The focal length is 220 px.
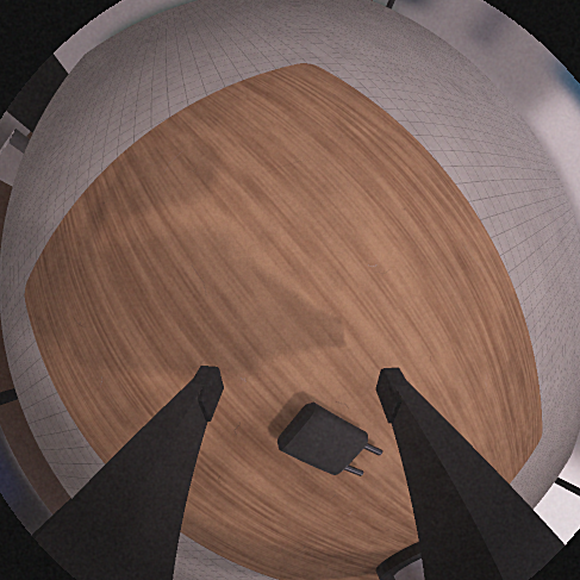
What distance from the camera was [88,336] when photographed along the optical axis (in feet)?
0.356

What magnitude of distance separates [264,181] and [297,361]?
0.349ft

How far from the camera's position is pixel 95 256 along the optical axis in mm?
114

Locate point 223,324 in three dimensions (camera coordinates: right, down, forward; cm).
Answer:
(-3.6, 1.8, 11.4)

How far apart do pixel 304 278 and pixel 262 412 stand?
79 millimetres

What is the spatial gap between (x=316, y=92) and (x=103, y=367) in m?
0.267

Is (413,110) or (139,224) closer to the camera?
(139,224)

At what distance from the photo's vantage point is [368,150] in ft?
0.427

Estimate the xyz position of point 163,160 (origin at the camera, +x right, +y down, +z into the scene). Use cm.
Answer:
(-9.2, -9.5, 12.4)

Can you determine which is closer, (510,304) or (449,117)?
(510,304)

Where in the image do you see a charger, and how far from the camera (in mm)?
(324,441), 95 mm

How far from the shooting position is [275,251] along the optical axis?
0.119m

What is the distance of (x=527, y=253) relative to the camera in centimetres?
13.5

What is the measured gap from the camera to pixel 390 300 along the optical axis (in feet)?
0.391

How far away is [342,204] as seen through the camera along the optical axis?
0.407 feet

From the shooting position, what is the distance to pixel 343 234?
122mm

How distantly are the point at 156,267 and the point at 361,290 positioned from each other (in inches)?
4.74

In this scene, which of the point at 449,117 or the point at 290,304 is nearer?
the point at 290,304
